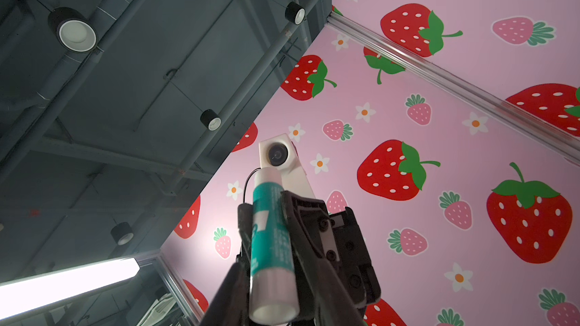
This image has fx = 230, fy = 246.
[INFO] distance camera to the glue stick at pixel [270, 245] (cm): 10.7
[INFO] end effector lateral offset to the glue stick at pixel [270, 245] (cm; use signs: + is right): -0.5
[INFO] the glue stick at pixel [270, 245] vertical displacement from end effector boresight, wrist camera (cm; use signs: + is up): 0.1
